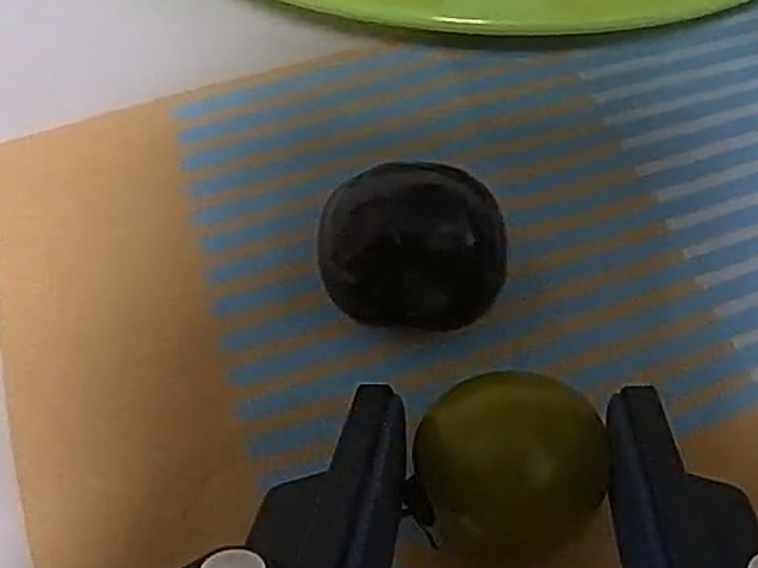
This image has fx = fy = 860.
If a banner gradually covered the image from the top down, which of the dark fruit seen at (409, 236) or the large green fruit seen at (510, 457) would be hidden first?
the dark fruit
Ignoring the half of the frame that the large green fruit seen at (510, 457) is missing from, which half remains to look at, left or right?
right
